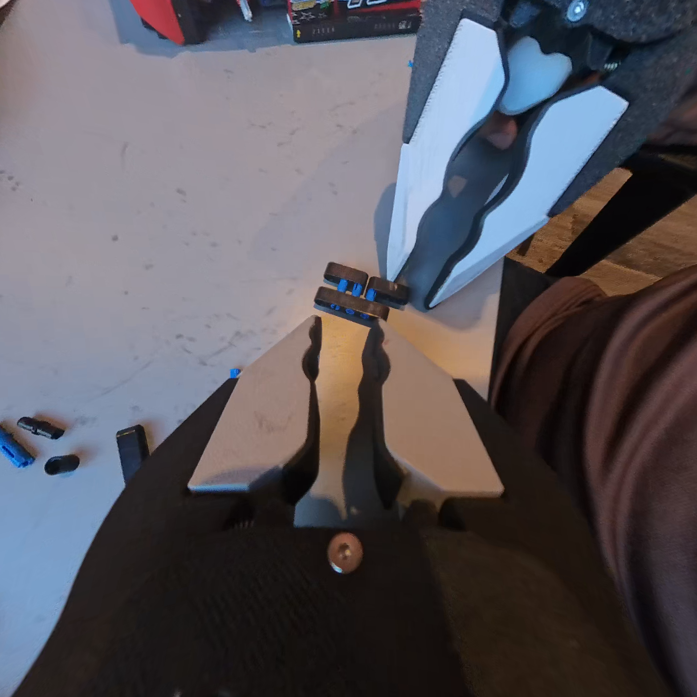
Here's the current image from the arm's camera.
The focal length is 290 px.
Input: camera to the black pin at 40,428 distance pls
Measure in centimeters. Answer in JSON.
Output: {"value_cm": 12.5}
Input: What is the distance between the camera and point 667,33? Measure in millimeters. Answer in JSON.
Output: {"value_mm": 93}
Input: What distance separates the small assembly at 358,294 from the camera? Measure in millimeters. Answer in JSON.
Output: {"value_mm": 157}
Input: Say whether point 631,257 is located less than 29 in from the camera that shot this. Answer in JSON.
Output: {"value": false}
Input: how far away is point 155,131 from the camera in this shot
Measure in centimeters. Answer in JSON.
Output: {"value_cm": 17.3}
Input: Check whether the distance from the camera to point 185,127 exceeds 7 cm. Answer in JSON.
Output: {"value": true}
